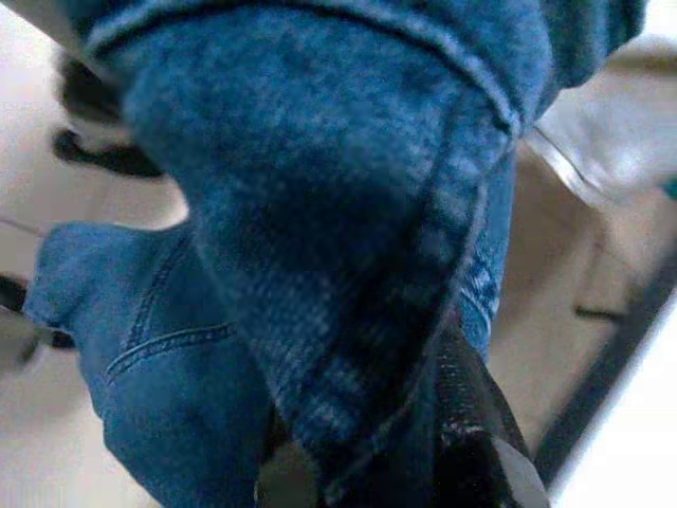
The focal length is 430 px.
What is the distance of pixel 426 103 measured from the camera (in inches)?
2.21

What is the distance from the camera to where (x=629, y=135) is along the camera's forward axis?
0.891 ft

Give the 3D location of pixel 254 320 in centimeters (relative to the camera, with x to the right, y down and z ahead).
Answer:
(-1.1, 0.9, 5.8)

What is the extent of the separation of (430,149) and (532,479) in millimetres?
47

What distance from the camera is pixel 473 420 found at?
59 mm

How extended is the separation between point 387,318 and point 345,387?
1.1 centimetres

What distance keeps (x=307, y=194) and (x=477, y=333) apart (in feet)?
0.23

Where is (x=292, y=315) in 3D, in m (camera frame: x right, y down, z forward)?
(-0.006, 0.008, 0.056)

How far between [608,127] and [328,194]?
11.85 inches

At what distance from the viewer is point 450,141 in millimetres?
57

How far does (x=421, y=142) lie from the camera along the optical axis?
0.180 ft

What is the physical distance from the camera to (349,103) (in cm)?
5.4

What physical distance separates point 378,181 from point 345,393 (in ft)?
0.09

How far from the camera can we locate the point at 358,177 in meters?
0.05

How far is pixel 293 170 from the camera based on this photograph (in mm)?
53

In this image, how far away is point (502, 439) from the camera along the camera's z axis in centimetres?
5.9

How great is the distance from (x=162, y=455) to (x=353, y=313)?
7.9 cm

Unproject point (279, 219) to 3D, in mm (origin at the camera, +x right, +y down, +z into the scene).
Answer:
(-7, -4, 55)
